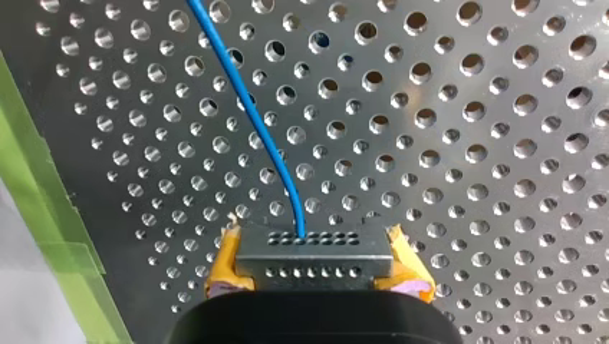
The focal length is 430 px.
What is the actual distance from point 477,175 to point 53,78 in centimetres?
21.3

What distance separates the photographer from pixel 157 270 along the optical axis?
10.75 inches

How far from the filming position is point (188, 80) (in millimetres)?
205

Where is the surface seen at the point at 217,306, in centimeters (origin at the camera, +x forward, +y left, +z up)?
(8.2, 1.7, -2.3)

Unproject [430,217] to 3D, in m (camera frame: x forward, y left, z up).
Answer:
(0.215, -0.062, -0.016)

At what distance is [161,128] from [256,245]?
0.421 feet

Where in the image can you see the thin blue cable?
[247,101]

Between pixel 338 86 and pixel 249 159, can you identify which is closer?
pixel 338 86

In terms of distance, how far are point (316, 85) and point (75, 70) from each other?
12.1 centimetres

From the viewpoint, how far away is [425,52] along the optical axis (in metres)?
0.178

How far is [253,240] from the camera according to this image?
0.392 ft

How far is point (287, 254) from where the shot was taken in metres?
0.113

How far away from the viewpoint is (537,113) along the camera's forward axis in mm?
181

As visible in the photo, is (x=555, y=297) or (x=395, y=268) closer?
(x=395, y=268)

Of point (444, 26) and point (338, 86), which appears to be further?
point (338, 86)

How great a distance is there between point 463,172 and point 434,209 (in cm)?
2.4

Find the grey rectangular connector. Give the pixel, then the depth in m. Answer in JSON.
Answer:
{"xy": [313, 250], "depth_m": 0.114}

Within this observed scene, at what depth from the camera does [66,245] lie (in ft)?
0.914

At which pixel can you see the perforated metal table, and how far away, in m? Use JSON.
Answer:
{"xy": [474, 144], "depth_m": 0.193}

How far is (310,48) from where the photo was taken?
187 millimetres
